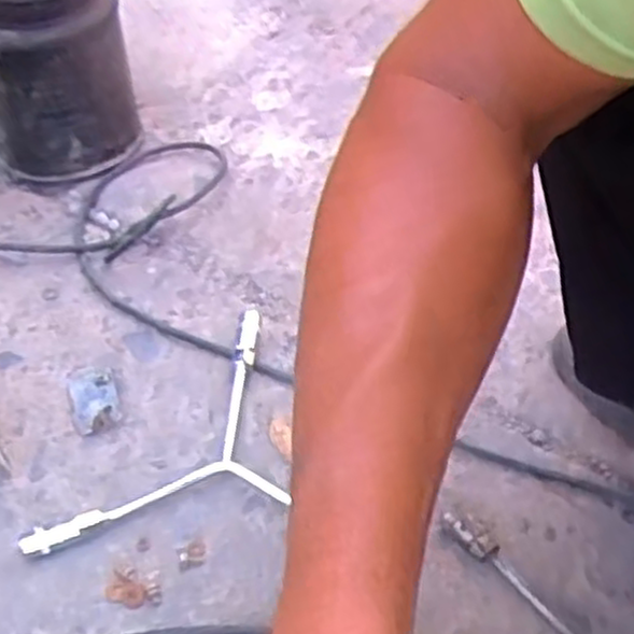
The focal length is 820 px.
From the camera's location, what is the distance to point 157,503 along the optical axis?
1.831ft

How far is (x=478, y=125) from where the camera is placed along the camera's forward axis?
0.950 feet

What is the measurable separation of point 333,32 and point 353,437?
875 millimetres

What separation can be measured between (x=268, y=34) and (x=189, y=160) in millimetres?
278

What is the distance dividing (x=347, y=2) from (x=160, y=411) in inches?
27.33

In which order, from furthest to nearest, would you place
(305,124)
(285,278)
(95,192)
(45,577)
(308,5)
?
(308,5)
(305,124)
(95,192)
(285,278)
(45,577)

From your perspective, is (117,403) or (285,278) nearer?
(117,403)

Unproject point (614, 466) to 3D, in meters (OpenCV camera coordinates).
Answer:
(0.221, 0.111, 0.588)

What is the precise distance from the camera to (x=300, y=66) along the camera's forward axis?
0.977 meters

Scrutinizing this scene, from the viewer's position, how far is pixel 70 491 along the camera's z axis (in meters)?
0.572

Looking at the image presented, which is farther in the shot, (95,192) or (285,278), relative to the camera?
(95,192)

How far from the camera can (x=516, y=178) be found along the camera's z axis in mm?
306

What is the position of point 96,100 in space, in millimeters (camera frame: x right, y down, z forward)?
(-199, -196, 767)

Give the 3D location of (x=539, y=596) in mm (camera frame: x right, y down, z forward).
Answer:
(146, 183, 518)

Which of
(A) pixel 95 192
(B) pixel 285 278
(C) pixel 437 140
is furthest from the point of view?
(A) pixel 95 192

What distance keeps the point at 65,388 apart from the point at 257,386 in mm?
146

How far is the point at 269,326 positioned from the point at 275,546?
0.200 m

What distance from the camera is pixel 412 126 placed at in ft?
0.987

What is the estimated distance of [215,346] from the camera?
662 millimetres

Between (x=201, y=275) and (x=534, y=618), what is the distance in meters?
0.396

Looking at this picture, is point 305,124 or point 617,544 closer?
point 617,544

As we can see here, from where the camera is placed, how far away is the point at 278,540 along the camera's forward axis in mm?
543

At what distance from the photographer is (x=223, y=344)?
666 mm
